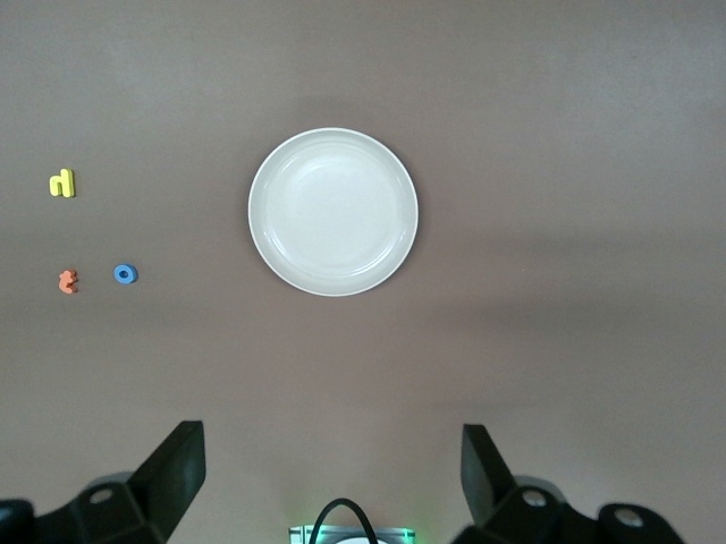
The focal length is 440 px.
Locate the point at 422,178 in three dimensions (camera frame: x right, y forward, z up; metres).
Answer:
(0.068, 0.524, 0.114)

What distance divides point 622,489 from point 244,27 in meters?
0.81

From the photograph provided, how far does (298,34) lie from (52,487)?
0.74m

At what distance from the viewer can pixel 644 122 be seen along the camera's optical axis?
19.78 inches

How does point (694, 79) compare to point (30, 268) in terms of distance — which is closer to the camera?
point (694, 79)

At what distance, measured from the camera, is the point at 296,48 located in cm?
48.4

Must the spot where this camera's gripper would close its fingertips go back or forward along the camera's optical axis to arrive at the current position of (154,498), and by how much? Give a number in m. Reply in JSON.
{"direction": "back", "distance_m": 0.049}

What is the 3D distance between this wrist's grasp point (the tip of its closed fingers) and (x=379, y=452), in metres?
0.52

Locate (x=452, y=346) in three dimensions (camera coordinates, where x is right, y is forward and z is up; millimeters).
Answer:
(115, 587, -97)

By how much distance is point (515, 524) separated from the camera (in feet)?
0.31

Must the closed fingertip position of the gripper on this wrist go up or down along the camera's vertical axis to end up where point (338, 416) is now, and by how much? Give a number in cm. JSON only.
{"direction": "down", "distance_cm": 14.3}

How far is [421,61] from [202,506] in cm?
70.0

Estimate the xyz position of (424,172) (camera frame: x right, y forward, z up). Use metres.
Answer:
(0.070, 0.523, 0.120)

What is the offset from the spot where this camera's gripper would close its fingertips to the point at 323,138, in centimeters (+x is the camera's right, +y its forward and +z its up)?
(-3.7, 33.7, 21.4)

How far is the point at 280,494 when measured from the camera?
26.11 inches

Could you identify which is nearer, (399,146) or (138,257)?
(399,146)

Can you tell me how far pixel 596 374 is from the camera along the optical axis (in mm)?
596

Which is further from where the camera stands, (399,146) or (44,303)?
(44,303)

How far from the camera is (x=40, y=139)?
20.33 inches

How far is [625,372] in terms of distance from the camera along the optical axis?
595mm

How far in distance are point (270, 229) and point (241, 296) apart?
10.2 cm

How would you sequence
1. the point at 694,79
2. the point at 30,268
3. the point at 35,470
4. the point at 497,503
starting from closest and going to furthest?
the point at 497,503 < the point at 694,79 < the point at 30,268 < the point at 35,470

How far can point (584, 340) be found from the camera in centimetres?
58.2

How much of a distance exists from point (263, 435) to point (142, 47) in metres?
0.52

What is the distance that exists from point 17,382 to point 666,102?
912 mm

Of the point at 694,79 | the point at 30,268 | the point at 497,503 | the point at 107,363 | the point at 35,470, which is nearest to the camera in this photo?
the point at 497,503

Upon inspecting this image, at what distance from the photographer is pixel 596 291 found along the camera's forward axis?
0.56 meters
